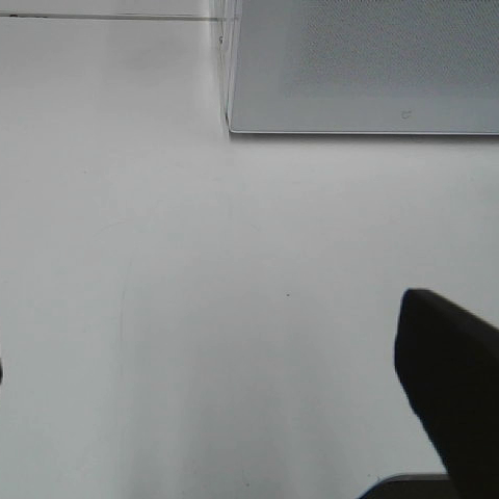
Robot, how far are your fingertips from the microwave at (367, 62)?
The fingertips are 418 millimetres from the microwave at (367, 62).
